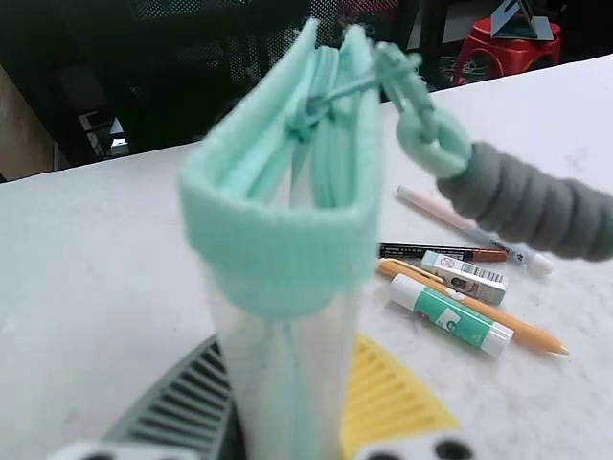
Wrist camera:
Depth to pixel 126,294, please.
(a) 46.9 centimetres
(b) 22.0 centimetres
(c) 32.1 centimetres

(c)

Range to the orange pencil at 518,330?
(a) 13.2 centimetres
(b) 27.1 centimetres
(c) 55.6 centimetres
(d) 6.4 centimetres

(b)

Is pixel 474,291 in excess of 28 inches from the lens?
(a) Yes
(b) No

(b)

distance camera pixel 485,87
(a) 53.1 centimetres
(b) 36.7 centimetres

(a)

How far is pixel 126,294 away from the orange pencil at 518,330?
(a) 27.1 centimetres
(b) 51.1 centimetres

(a)

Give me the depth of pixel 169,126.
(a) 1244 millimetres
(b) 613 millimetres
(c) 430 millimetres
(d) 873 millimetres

(b)

